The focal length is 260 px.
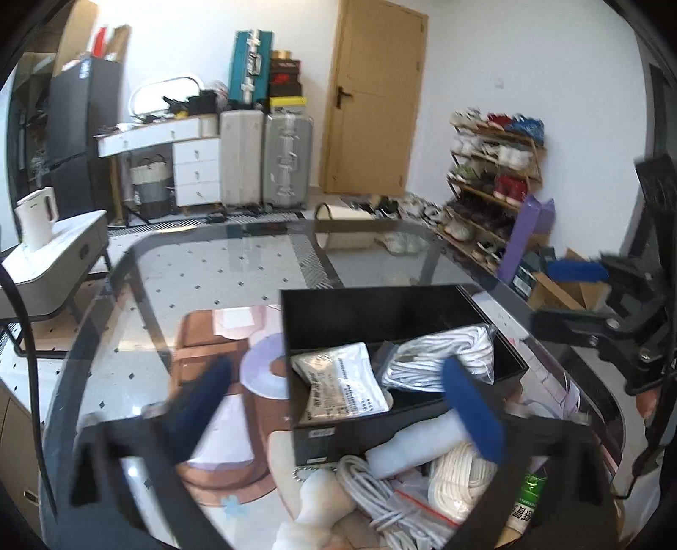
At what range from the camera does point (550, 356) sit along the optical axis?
26.2 centimetres

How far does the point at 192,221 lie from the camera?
157.9 cm

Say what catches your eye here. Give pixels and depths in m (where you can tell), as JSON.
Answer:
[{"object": "pale blue roll", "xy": [415, 444], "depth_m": 0.130}, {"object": "bagged cream rope", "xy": [457, 487]}, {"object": "glass worktop", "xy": [191, 271]}, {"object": "shoe rack", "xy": [495, 178], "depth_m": 1.364}, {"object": "wooden door", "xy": [372, 102], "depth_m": 1.981}, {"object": "grey cable coil", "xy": [377, 495]}]

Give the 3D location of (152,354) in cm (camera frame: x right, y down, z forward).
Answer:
(-19.1, 7.6, 21.2)

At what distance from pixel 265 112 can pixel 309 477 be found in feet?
6.416

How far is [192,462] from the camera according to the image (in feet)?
0.440

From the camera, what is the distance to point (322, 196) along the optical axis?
231.1 centimetres

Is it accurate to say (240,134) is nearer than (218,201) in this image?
Yes

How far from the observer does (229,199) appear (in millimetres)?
1699

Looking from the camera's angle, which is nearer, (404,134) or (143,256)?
(143,256)

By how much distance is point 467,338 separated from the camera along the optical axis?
0.176 m

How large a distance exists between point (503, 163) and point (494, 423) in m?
1.620

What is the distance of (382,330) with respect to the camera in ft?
0.820

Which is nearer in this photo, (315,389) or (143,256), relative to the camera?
(315,389)

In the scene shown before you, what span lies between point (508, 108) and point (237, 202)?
2091 mm

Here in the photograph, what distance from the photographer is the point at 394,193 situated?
262.2 centimetres

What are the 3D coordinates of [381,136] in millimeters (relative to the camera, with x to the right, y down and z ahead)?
(430, -1397, 2208)

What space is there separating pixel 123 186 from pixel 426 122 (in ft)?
9.193
